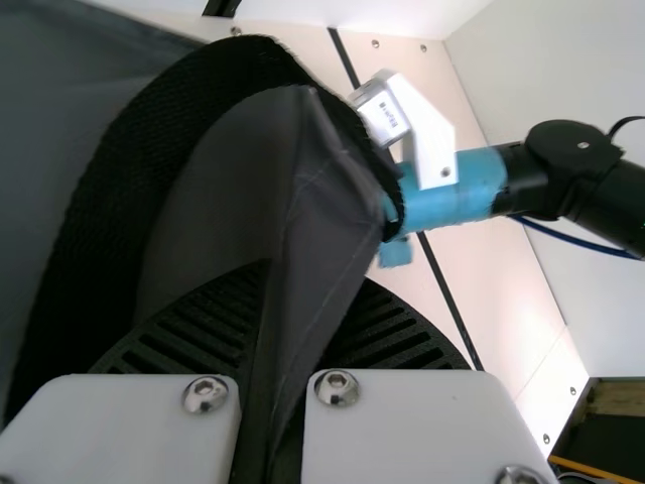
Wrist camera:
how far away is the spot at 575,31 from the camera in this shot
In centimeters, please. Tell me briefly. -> Around 59.3 cm.
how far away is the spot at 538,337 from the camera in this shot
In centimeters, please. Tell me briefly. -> Around 66.5 cm.
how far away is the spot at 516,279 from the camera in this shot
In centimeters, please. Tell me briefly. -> Around 66.9 cm.
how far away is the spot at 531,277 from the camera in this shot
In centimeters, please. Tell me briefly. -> Around 70.3 cm.
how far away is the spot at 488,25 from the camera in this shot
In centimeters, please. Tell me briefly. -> Around 68.1 cm.
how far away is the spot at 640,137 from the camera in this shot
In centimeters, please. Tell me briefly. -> Around 57.1 cm.
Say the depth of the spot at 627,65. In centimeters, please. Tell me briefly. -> Close to 56.0 cm.
